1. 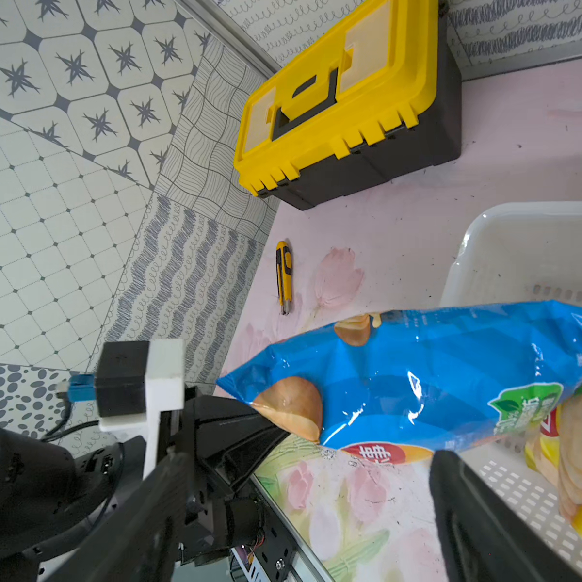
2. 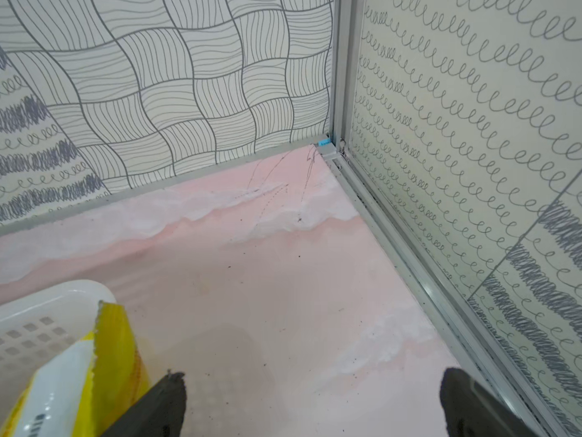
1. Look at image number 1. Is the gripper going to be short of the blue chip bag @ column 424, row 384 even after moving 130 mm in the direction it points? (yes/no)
no
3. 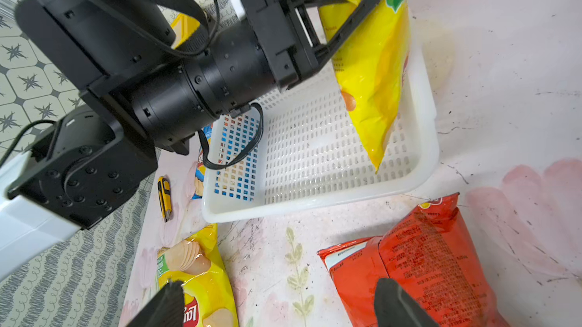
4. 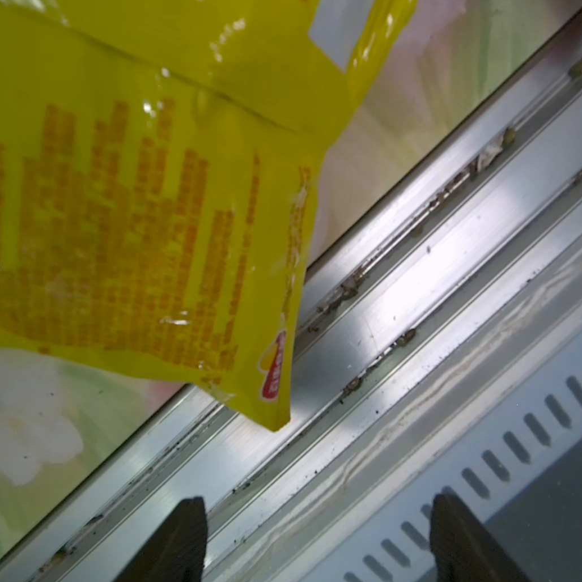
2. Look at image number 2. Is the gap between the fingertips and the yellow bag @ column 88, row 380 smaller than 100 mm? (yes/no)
yes
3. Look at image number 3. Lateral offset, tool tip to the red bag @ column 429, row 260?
133 mm to the right
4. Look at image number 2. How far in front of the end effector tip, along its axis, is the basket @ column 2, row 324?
83 mm
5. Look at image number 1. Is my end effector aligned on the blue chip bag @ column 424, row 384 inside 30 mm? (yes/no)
no
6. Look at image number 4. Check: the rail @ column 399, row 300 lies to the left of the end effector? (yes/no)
no
